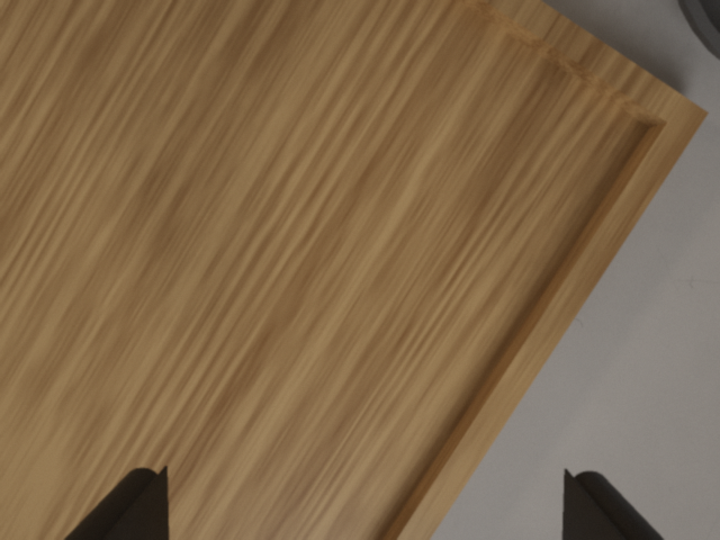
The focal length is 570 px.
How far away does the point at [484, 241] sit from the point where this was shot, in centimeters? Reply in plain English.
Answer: Along the camera's viewing axis, the point at [484, 241] is 15.3 cm out.
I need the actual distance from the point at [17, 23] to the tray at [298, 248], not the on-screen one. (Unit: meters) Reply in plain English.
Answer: The point at [17, 23] and the tray at [298, 248] sit about 0.092 m from each other.
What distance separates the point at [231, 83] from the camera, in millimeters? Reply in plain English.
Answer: The point at [231, 83] sits 148 mm from the camera.
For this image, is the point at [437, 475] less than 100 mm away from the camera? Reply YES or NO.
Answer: NO
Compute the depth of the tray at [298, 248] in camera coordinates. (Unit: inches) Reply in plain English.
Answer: The tray at [298, 248] lies at roughly 6.0 in from the camera.
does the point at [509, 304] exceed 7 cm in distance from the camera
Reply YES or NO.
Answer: YES
